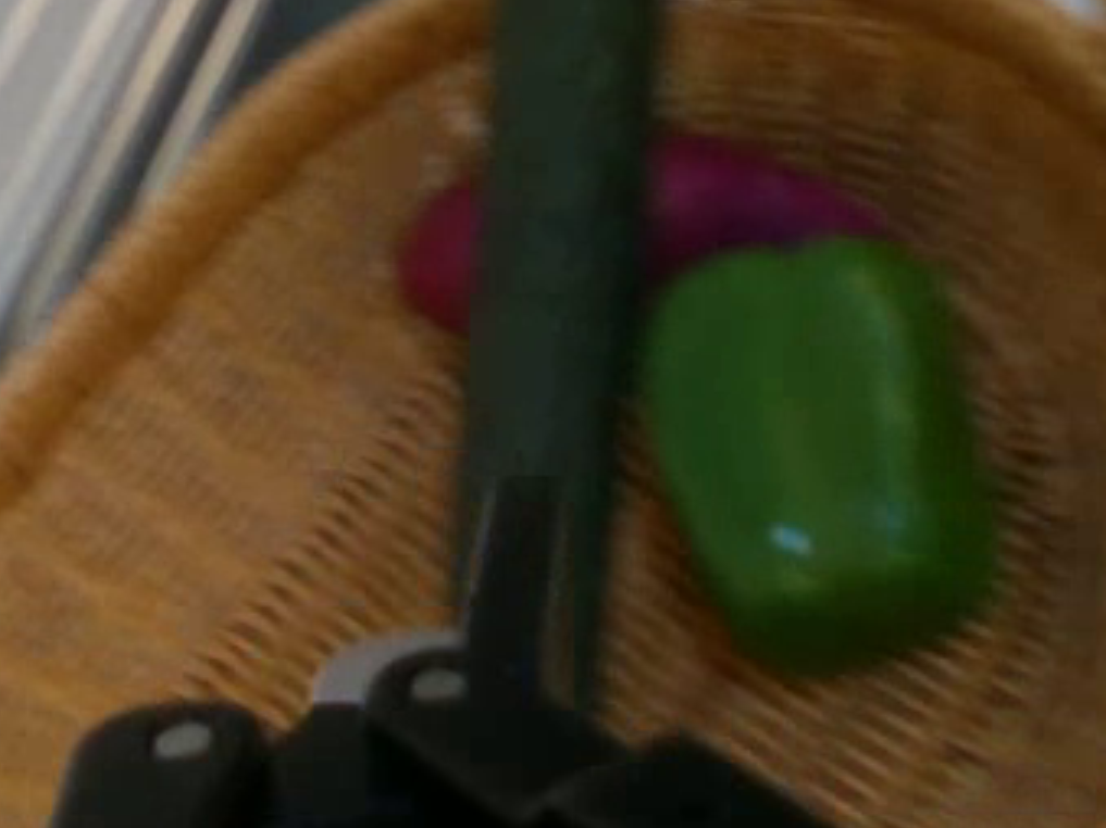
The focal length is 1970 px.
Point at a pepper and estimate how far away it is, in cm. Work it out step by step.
Position in the image: (810, 418)
Opposite edges: (773, 248), (867, 661)
Size in the image = √((867 − 773)² + (661 − 248)²) = 424 px
True size ≈ 8.8 cm
Distance from the camera = focal length × true size ÷ size in the image = 1970 × 8.8 ÷ 424 = 40.9 cm
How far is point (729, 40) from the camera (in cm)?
46.8
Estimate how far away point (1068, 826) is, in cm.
38.5
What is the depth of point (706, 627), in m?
0.440
